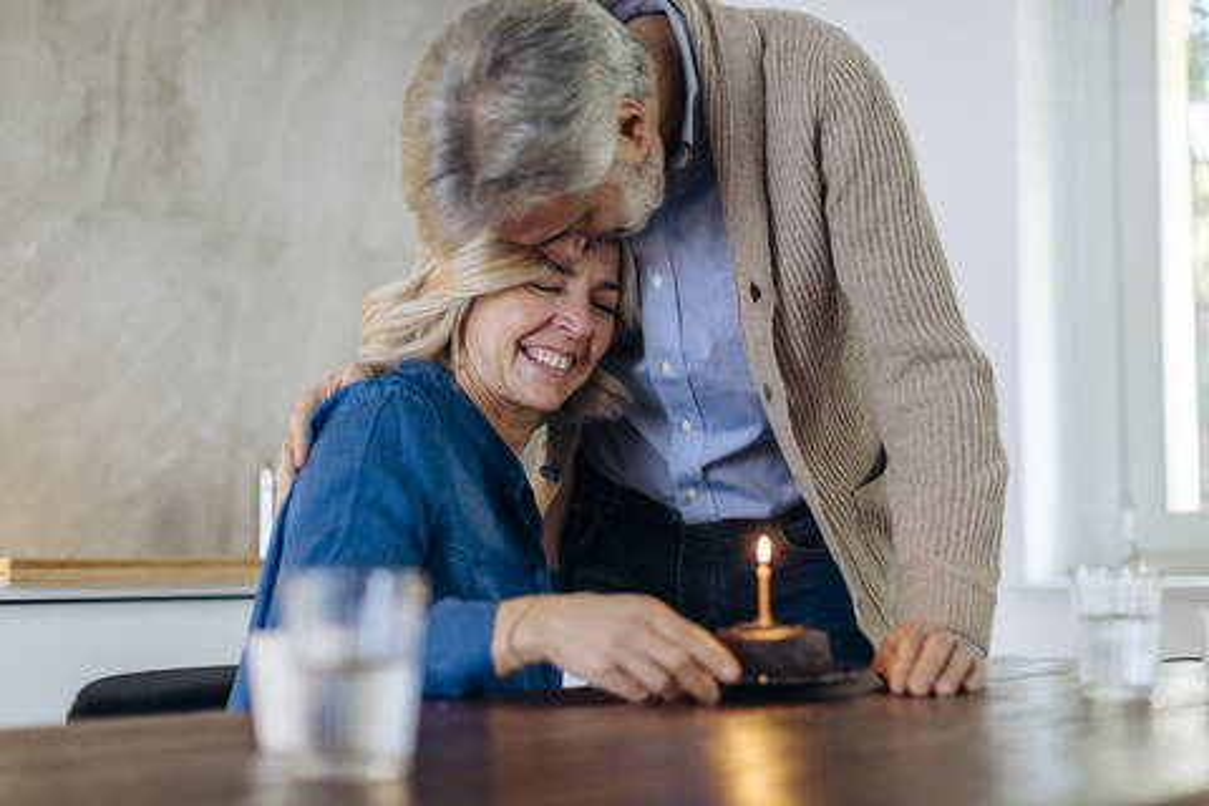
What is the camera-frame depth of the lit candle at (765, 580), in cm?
111.9
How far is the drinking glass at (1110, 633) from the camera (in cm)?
108.9
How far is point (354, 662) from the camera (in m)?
0.635
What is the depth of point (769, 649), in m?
1.112
